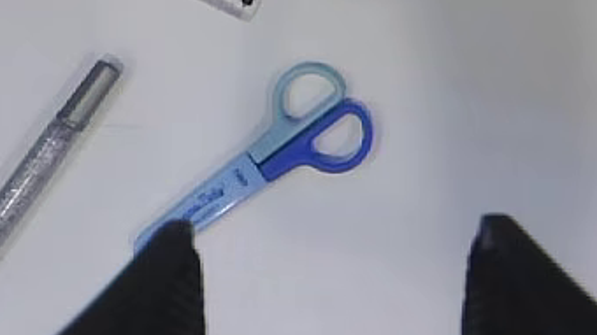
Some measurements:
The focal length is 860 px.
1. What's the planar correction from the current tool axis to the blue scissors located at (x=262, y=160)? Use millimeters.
Shift 26 mm left and 131 mm down.
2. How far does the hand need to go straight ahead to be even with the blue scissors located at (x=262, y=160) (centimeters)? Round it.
24 cm in the pointing direction.
